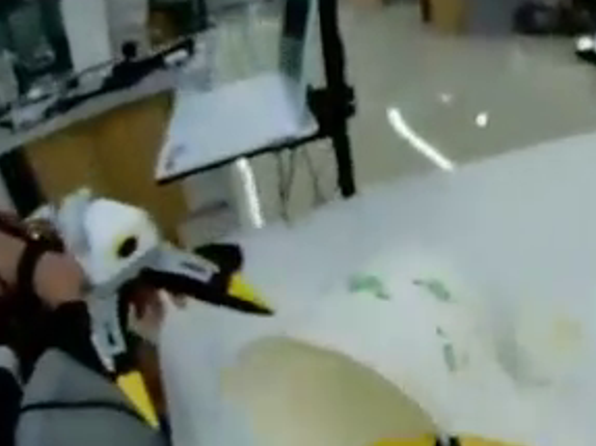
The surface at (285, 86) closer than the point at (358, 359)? Nope
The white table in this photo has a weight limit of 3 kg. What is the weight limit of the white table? The white table's weight limit is 3 kg.
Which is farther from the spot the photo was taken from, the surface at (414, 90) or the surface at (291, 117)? Of the surface at (414, 90) and the surface at (291, 117), the camera is farther from the surface at (414, 90).
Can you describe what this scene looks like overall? A blurry indoor view shows a white tabletop with a few small green marks or pieces on it and a large beige rounded shape near the bottom. On the left is a white and black gripper with yellow tips, close to what looks like someone's arm. Behind it are a counter, a stand with a pale board, and a shiny floor.
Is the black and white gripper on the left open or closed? It is open, with its two yellow tips spread well apart.
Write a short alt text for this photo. Blurry view of a gripper with yellow tips beside a white table in an indoor room.
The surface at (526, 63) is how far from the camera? Measured from the camera, the surface at (526, 63) is 370.8 centimetres away.
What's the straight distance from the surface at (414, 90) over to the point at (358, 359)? The distance separating the surface at (414, 90) and the point at (358, 359) is roughly 362.3 centimetres.
